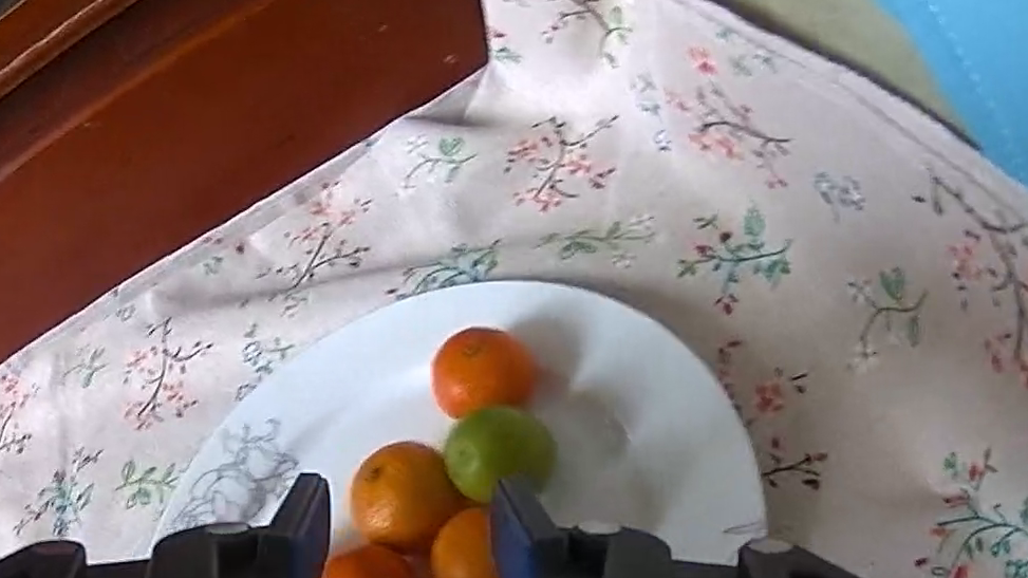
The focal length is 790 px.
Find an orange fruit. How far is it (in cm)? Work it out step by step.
Location: (480, 368)
Opposite edges: (432, 379), (534, 359)
Apparent size = sqrt((534 - 432)**2 + (379 - 359)**2) = 104 px
Actual size ~ 3.3 cm
Distance = focal length * actual size / apparent size = 790 * 3.3 / 104 = 25.1 cm
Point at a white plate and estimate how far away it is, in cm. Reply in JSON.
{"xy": [656, 454], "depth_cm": 21.5}
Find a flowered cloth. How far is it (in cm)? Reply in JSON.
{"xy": [985, 416], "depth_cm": 15.2}
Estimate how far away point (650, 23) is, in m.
0.258
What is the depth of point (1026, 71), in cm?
10.7
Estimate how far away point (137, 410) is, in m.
0.348
